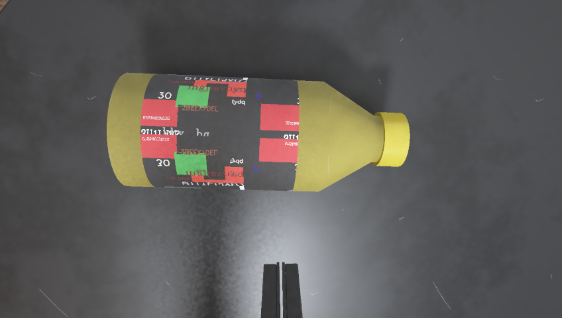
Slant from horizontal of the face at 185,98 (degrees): 43°
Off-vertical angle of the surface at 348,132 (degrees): 55°
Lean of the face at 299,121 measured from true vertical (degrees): 66°
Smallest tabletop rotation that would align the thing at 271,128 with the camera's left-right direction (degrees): 3°
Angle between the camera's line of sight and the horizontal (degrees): 75°
